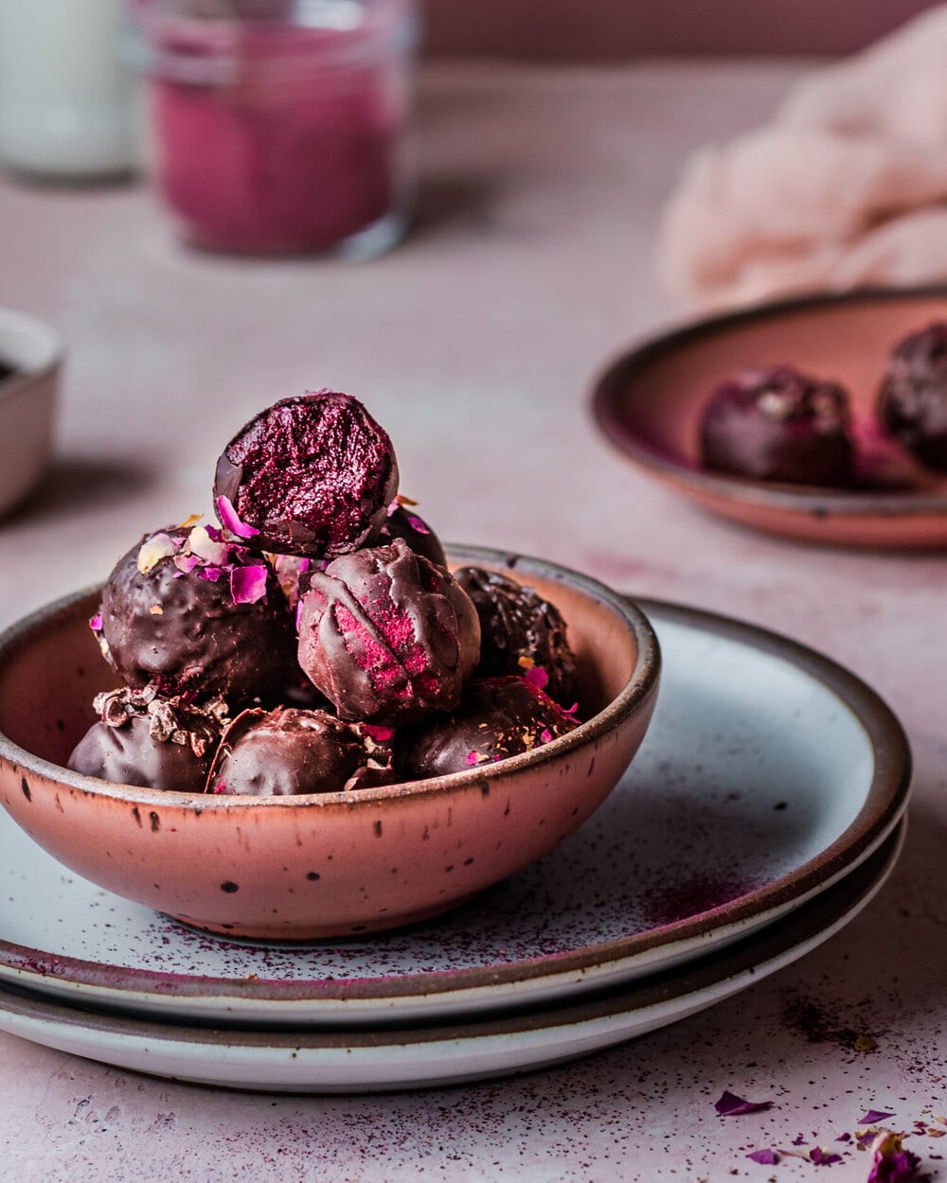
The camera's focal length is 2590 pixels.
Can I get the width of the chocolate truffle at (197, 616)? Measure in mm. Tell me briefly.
35 millimeters
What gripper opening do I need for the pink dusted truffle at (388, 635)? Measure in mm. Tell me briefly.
Approximately 31 millimeters.
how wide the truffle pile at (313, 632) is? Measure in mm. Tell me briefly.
About 83 millimeters across.
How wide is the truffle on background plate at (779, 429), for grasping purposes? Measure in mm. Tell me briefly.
Probably around 31 millimeters.
